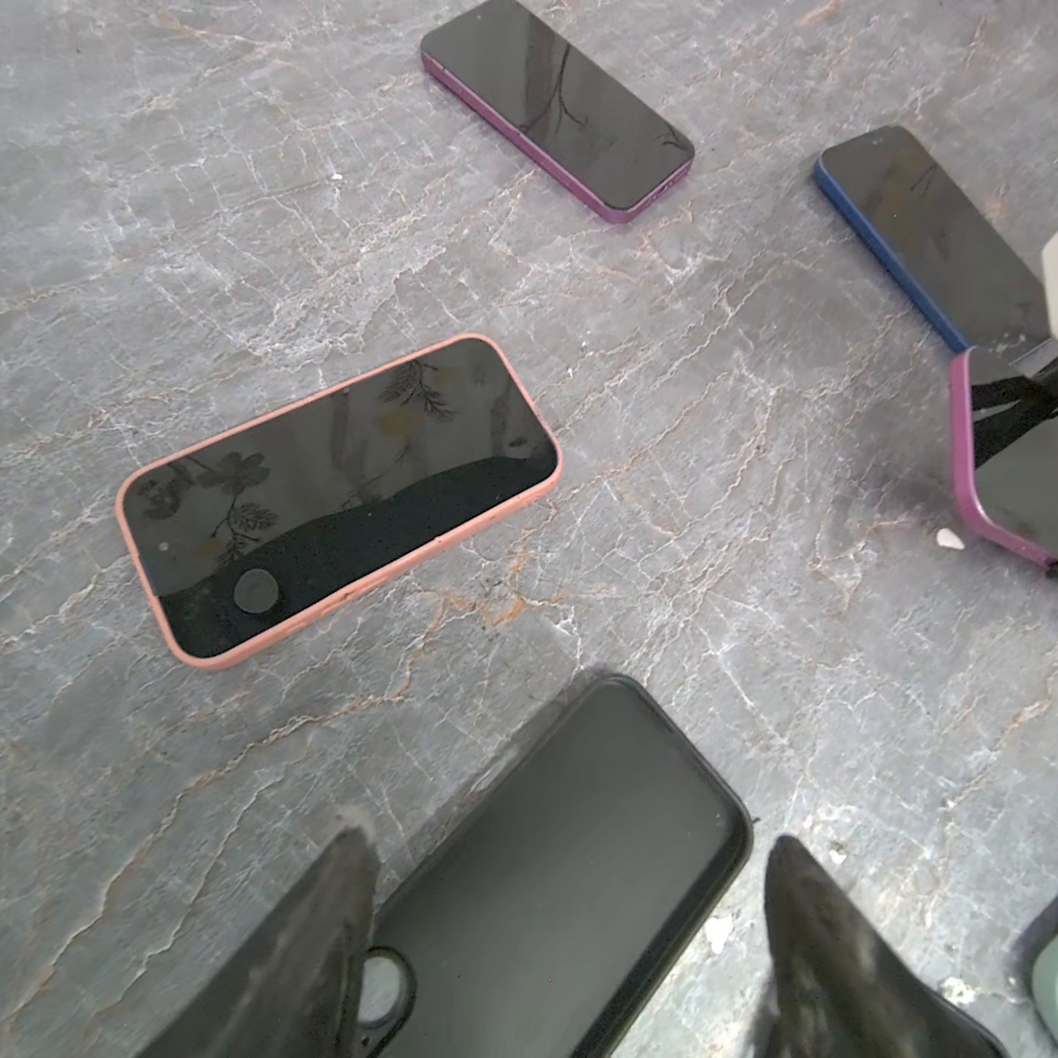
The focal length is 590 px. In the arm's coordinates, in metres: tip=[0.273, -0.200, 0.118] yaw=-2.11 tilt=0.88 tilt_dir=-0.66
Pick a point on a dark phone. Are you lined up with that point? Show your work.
Dark phone: pixel (547, 912)
Going straight down, the gripper lands at: (517, 829)
Gap right in the picture ≈ 0.011 m
Gap up in the picture ≈ -0.022 m
Picture right, in the arm's axes = (cos(yaw), sin(yaw)) = (cos(-2.11), sin(-2.11)) = (-0.513, -0.858)
Picture up, in the arm's axes = (-sin(yaw), cos(yaw)) = (0.858, -0.513)
Move = gap right × picture right + gap up × picture up = 0.011 × (-0.513, -0.858) + (-0.022) × (0.858, -0.513) = (-0.025, 0.002) m
Target = tip + move = (0.273, -0.200) + (-0.025, 0.002) = (0.248, -0.198) m
Distance to move = √((-0.025)² + 0.002²) = 0.025 m
Lined up (within 0.02 m)? 0.025 ≥ 0.02, so no
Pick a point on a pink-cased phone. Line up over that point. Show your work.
Pink-cased phone: pixel (525, 497)
Going straight down, the gripper lands at: (517, 829)
Gap right in the picture ≈ -0.001 m
Gap up in the picture ≈ 0.108 m
Picture right, in the arm's axes = (cos(yaw), sin(yaw)) = (cos(-2.11), sin(-2.11)) = (-0.513, -0.858)
Picture up, in the arm's axes = (-sin(yaw), cos(yaw)) = (0.858, -0.513)
Move = gap right × picture right + gap up × picture up = -0.001 × (-0.513, -0.858) + 0.108 × (0.858, -0.513) = (0.093, -0.055) m
Target = tip + move = (0.273, -0.200) + (0.093, -0.055) = (0.366, -0.255) m
Distance to move = √(0.093² + (-0.055)²) = 0.108 m
Lined up already (within 0.02 m)? 0.108 ≥ 0.02, so no
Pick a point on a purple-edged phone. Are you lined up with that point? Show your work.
Purple-edged phone: pixel (542, 93)
Going straight down, the gripper lands at: (517, 829)
Gap right in the picture ≈ 0.003 m
Gap up in the picture ≈ 0.327 m
Picture right, in the arm's axes = (cos(yaw), sin(yaw)) = (cos(-2.11), sin(-2.11)) = (-0.513, -0.858)
Picture up, in the arm's axes = (-sin(yaw), cos(yaw)) = (0.858, -0.513)
Move = gap right × picture right + gap up × picture up = 0.003 × (-0.513, -0.858) + 0.327 × (0.858, -0.513) = (0.279, -0.170) m
Target = tip + move = (0.273, -0.200) + (0.279, -0.170) = (0.552, -0.370) m
Distance to move = √(0.279² + (-0.170)²) = 0.327 m
Lined up (within 0.02 m)? 0.327 ≥ 0.02, so no
